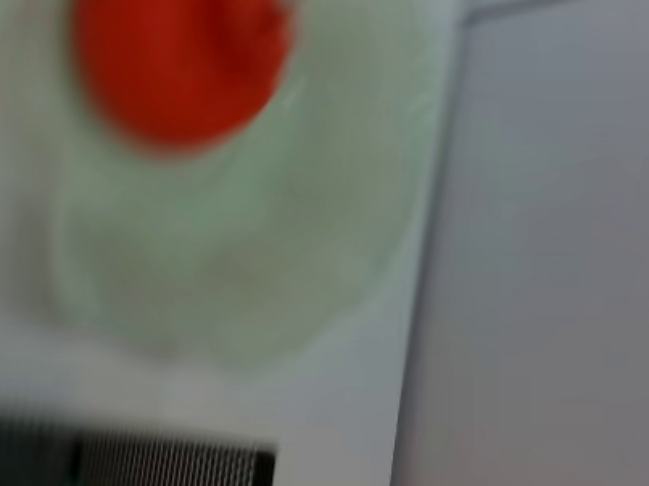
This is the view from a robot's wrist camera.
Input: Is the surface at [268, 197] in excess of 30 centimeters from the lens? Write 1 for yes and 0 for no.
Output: 1
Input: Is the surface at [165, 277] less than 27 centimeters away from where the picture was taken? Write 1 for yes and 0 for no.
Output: 0
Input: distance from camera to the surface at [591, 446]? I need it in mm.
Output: About 434 millimeters
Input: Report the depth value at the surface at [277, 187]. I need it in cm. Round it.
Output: About 42 centimeters
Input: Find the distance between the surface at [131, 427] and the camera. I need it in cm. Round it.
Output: About 39 centimeters
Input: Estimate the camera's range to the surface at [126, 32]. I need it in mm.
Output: About 343 millimeters
